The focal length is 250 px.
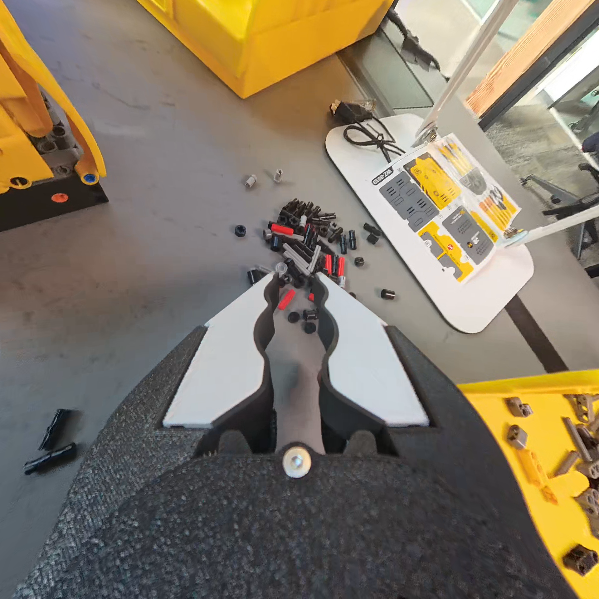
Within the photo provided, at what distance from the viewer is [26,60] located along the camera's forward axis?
0.247ft

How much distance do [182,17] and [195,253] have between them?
0.170 m

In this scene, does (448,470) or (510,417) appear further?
(510,417)

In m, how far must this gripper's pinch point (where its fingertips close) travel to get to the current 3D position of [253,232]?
0.054

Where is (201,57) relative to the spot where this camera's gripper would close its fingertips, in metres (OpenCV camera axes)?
(-0.081, -0.186, 0.056)

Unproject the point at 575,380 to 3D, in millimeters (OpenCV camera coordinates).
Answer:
(99, 29, 90)

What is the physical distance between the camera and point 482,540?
42 mm

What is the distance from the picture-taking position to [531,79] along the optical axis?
50.22 inches

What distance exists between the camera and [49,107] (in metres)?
0.130

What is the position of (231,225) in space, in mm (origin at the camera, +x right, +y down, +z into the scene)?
(-48, -52, 176)

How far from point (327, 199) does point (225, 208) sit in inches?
3.38

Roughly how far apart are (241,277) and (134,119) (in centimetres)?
13.8

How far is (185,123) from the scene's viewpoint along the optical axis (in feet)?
0.628

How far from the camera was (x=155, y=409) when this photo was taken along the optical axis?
65 millimetres

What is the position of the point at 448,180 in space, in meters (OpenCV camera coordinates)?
(0.151, -0.121, 0.255)

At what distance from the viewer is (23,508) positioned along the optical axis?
0.102 meters

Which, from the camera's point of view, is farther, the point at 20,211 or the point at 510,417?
the point at 510,417

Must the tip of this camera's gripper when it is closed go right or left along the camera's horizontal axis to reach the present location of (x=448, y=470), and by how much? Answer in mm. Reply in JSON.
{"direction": "right", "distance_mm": 32}

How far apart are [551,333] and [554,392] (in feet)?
0.593

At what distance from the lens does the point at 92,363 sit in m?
0.126

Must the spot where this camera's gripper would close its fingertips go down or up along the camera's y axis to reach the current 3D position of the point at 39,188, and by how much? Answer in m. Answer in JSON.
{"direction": "up", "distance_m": 0.040}

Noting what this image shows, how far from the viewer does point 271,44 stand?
0.190 m

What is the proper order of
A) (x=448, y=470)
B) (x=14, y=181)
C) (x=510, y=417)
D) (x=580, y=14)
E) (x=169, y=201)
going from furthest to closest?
(x=580, y=14)
(x=510, y=417)
(x=169, y=201)
(x=14, y=181)
(x=448, y=470)

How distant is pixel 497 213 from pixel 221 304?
314mm

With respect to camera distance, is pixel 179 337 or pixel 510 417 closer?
pixel 179 337

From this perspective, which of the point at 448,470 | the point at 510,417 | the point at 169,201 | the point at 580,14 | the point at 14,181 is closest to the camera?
the point at 448,470
